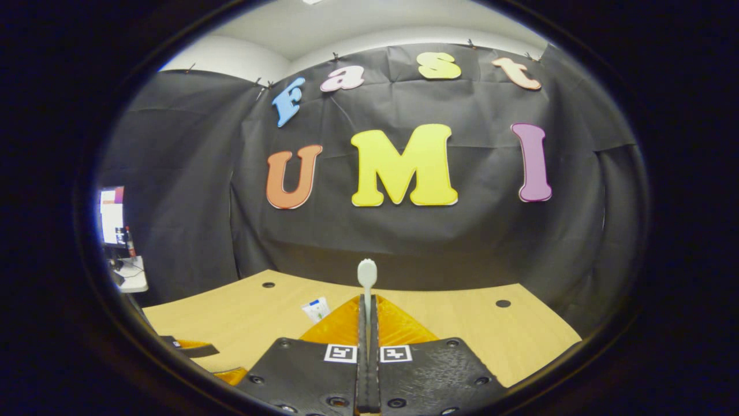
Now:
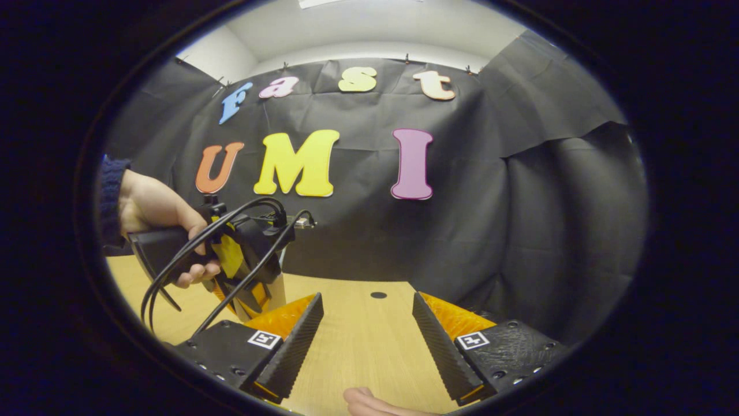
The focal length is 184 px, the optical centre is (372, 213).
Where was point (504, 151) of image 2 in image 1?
[597, 145]
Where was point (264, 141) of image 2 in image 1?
[353, 141]
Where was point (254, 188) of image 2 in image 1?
[352, 200]
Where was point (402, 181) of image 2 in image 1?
[528, 182]
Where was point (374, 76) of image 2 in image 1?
[453, 62]
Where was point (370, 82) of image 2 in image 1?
[453, 69]
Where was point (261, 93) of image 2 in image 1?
[322, 87]
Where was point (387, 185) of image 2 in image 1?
[515, 187]
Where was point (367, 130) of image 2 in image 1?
[477, 123]
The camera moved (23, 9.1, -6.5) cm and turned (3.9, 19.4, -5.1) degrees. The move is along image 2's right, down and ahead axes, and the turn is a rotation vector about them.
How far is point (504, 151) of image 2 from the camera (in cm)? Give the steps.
Match in image 1: (597, 145)
Lens distortion: too large to triangulate
Estimated depth ≈ 58.7 cm
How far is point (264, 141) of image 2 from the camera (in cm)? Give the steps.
Match in image 1: (353, 141)
Lens distortion: too large to triangulate
Estimated depth ≈ 68.4 cm
